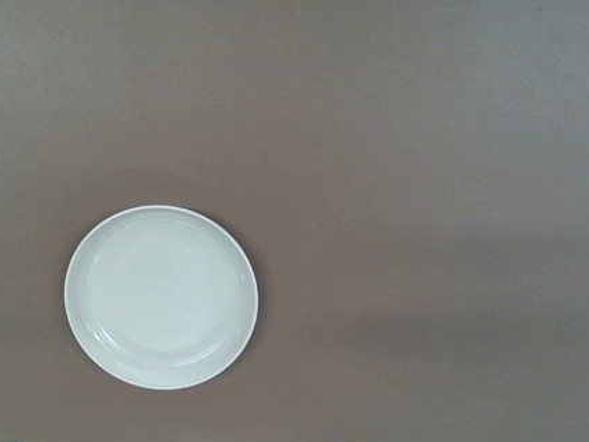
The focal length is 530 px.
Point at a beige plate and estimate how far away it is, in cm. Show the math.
Position in the image: (161, 297)
Edge pixels: (63, 297), (258, 297)
Span in pixels = 258 - 63 = 195 px
Actual span ≈ 20.0 cm
Distance = focal length * actual span / span in pixels = 530 * 20.0 / 195 = 54.4 cm
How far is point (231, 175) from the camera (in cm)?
53.1
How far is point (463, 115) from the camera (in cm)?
50.5
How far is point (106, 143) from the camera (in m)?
0.53
